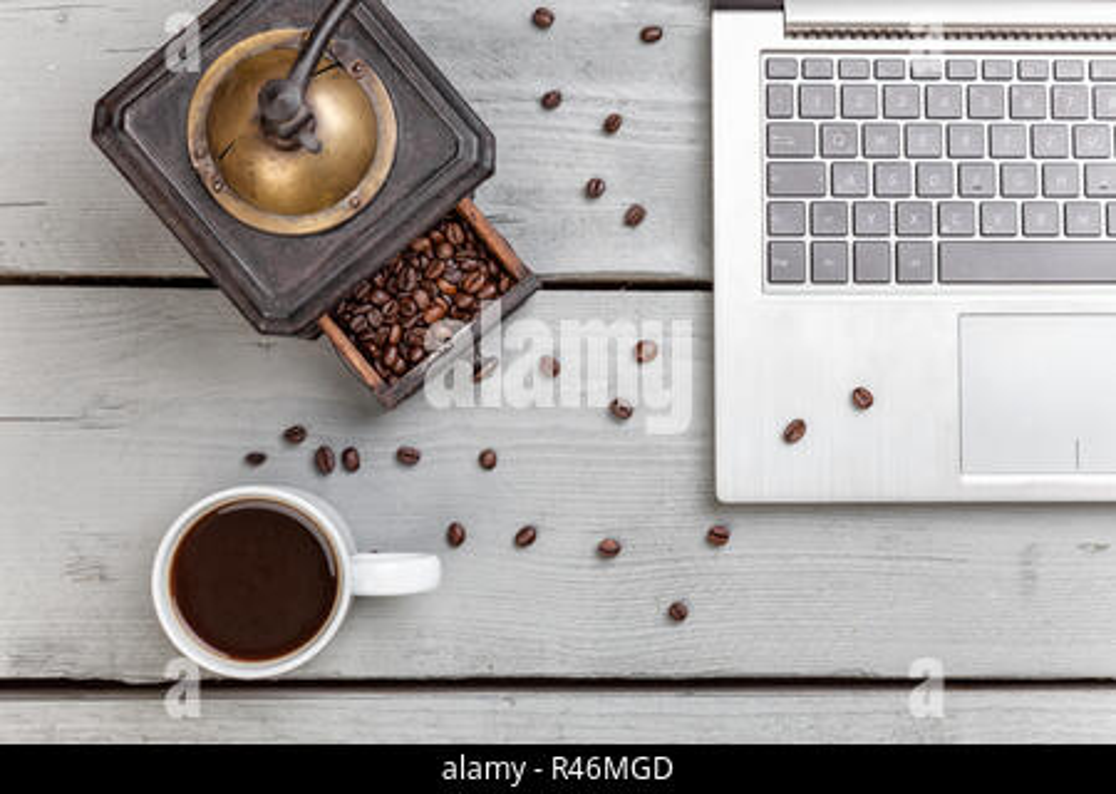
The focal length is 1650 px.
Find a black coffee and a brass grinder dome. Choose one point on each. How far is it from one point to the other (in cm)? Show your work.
Black coffee: at (254, 581), depth ≈ 71.9 cm
Brass grinder dome: at (279, 165), depth ≈ 64.8 cm
Gap in the image plane ≈ 17.3 cm
Depth gap = 71.9 − 64.8 = 7.1 cm
Straight-line distance = √(gap in the image plane² + depth gap²) = √(17.3² + 7.1²) = 18.7 cm
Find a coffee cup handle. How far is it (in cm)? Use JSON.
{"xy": [395, 574], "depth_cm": 69.6}
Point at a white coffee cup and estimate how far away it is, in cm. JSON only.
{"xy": [345, 564], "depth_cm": 70.1}
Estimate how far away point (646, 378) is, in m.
0.77
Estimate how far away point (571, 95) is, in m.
0.78
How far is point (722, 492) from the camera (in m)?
0.76
